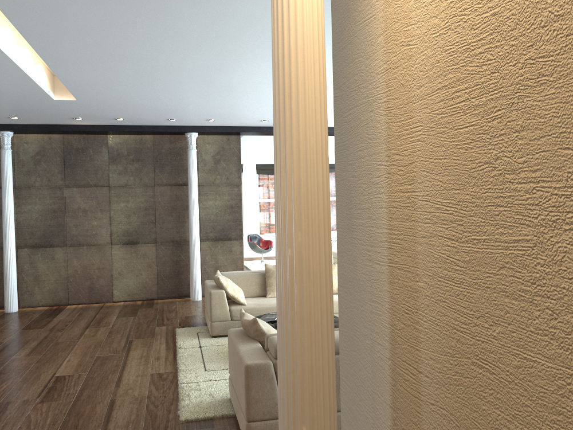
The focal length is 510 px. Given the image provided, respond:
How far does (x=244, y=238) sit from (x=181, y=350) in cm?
1049

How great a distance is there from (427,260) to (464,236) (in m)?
0.19

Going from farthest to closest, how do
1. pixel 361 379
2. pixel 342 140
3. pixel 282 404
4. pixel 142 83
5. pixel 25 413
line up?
pixel 142 83, pixel 25 413, pixel 342 140, pixel 361 379, pixel 282 404

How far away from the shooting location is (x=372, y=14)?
1650mm

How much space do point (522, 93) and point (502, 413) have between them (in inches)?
25.4

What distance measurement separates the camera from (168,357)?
17.8 ft

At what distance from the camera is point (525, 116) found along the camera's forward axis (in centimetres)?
96

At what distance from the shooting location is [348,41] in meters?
1.87

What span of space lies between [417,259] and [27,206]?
8.46m

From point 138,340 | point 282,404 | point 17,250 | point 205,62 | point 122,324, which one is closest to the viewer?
point 282,404

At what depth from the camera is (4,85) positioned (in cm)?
561

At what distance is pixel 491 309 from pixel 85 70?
16.3ft

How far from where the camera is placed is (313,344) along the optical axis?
4.76 feet

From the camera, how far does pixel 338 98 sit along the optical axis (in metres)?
2.00

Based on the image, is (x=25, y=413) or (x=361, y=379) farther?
(x=25, y=413)

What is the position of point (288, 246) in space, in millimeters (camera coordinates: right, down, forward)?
(6, 91, 1460)

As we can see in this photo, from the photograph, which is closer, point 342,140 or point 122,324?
point 342,140

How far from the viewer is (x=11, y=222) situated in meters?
8.14

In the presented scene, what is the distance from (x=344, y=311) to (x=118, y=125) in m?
7.25

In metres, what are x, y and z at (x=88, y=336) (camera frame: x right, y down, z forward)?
(-2.51, 1.54, 6.44)

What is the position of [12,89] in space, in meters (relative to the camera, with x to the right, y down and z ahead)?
(-3.14, -1.43, 5.80)

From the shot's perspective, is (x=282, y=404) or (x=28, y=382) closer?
(x=282, y=404)

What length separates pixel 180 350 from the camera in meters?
5.61
